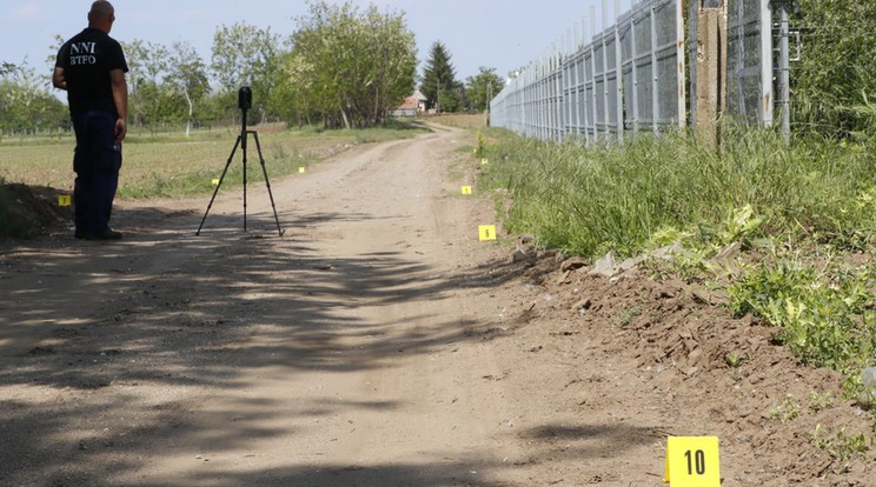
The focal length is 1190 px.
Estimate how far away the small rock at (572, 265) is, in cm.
905.5
